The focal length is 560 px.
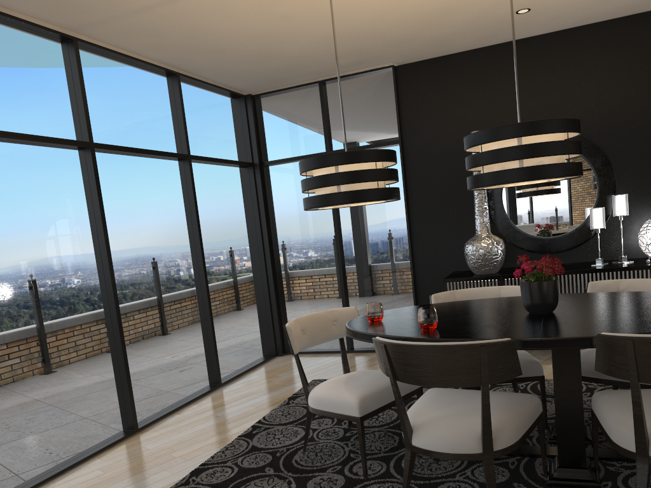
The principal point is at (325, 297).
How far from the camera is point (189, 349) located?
15.5ft

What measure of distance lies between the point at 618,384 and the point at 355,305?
3.08m

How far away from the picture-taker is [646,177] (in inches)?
183

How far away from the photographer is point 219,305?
5169 millimetres

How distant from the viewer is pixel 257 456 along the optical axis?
10.9 ft

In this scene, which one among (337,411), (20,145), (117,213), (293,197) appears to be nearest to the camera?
(337,411)

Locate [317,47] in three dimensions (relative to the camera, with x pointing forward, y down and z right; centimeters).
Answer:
(447, -200, -6)

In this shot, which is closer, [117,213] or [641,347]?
[641,347]

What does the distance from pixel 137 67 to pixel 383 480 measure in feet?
11.6

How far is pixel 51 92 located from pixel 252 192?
247 centimetres

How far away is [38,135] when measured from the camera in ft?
11.1

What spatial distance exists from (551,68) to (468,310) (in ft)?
9.37

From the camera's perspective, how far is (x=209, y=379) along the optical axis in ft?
16.3

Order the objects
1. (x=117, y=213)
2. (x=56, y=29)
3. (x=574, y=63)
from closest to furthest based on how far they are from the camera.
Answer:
(x=56, y=29)
(x=117, y=213)
(x=574, y=63)

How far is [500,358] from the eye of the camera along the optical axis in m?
2.21

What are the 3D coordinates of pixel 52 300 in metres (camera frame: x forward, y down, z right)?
(3.49, 0.02, -1.70)

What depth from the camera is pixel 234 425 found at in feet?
13.0

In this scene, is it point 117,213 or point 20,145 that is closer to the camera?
point 20,145

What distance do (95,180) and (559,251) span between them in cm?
382

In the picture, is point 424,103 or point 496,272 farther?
point 424,103

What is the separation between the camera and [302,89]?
560 centimetres

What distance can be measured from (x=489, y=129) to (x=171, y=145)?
2.95 meters

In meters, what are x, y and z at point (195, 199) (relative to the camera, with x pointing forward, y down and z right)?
(4.83, -0.84, -1.12)
